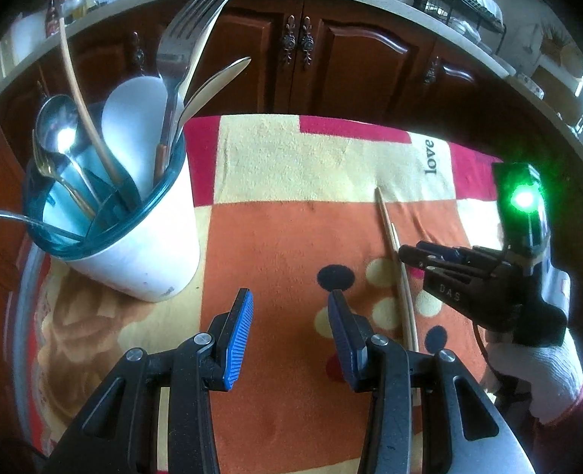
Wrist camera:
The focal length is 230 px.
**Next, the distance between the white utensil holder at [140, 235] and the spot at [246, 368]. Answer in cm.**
Around 12.8 cm.

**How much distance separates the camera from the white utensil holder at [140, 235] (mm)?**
Around 99 mm.

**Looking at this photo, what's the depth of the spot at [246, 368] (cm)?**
Around 16.1 cm.

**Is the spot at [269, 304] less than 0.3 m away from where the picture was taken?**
Yes.

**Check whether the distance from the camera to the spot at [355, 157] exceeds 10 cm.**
Yes.

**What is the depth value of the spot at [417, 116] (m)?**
Around 0.650 m.

